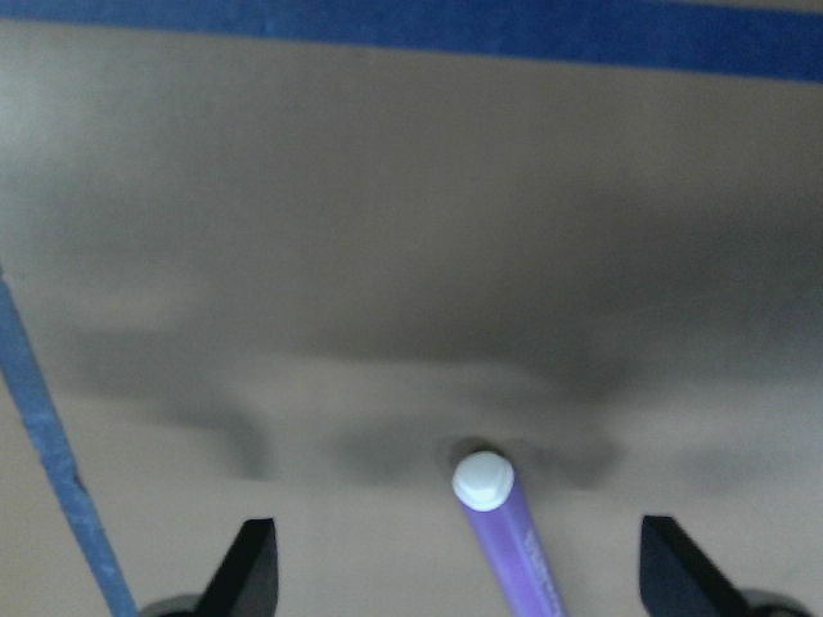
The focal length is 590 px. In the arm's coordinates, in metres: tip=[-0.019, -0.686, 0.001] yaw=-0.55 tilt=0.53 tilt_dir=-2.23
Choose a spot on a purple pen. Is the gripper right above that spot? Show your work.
Purple pen: pixel (486, 487)
Spot straight below the gripper: (460, 510)
Offset right in the picture ≈ 0.006 m
Offset up in the picture ≈ 0.023 m
Picture right, in the arm's axes = (cos(yaw), sin(yaw)) = (cos(-0.55), sin(-0.55)) = (0.853, -0.523)
Picture up, in the arm's axes = (-sin(yaw), cos(yaw)) = (0.523, 0.853)
Move = offset right × picture right + offset up × picture up = 0.006 × (0.853, -0.523) + 0.023 × (0.523, 0.853) = (0.017, 0.016) m
Target = tip + move = (-0.019, -0.686) + (0.017, 0.016) = (-0.002, -0.670) m
Distance to move = √(0.017² + 0.016²) = 0.023 m
Lined up (within 0.02 m)? 0.023 ≥ 0.02, so no
